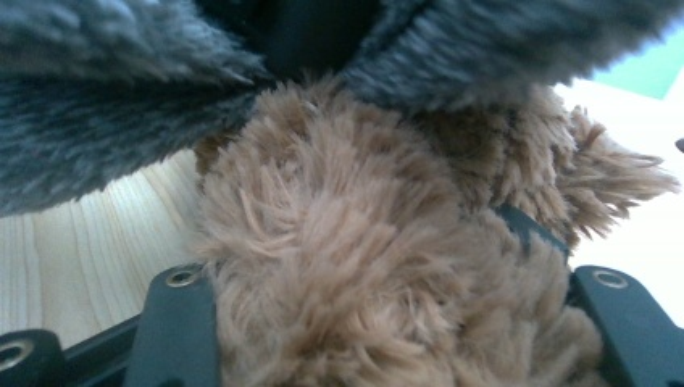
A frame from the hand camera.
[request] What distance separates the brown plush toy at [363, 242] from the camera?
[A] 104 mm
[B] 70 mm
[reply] [B] 70 mm
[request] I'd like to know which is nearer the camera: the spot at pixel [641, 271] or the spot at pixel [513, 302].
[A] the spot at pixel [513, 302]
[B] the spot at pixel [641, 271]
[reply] [A] the spot at pixel [513, 302]
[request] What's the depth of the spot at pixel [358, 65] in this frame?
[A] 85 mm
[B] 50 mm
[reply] [A] 85 mm
